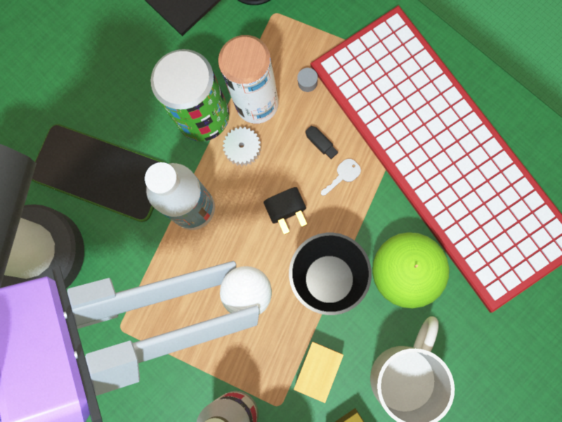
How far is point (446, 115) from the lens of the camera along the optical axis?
732mm

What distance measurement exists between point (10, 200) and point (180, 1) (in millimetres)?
374

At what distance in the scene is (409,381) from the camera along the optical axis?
693 millimetres

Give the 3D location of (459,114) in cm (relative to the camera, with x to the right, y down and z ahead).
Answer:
(20.8, -11.2, 73.1)

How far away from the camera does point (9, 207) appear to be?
0.353 metres

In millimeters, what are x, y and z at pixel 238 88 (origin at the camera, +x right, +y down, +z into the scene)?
(-44, -126, 652)

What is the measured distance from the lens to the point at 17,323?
42.4 centimetres

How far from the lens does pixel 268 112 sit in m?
0.735

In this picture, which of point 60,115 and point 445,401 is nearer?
point 445,401

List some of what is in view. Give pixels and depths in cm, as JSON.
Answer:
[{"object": "plug", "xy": [286, 207], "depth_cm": 71.7}, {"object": "block", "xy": [318, 372], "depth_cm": 67.4}]

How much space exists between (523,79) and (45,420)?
1477 mm

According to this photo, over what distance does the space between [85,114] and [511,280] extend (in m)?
0.541

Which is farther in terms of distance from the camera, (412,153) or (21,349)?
(412,153)

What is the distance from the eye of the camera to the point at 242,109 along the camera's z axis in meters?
0.717

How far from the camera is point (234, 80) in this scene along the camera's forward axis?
63.5cm

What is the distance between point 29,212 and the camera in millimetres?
725

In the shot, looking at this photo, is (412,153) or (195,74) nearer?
(195,74)

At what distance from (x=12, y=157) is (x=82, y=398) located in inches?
6.14
